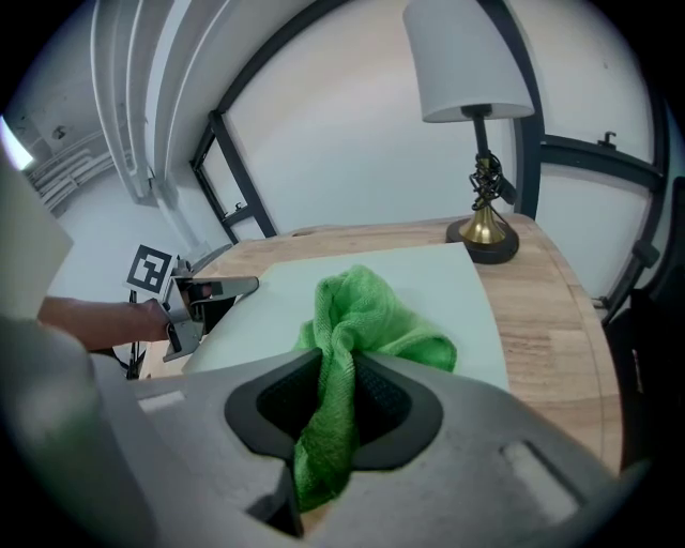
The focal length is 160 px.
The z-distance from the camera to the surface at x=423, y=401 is 2 inches.
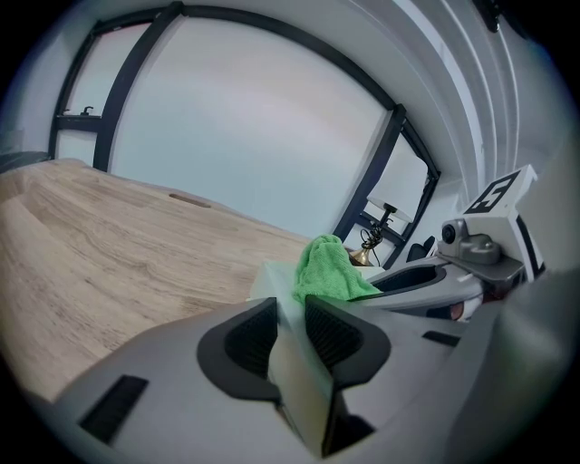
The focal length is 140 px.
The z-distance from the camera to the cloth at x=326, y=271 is 4 inches.
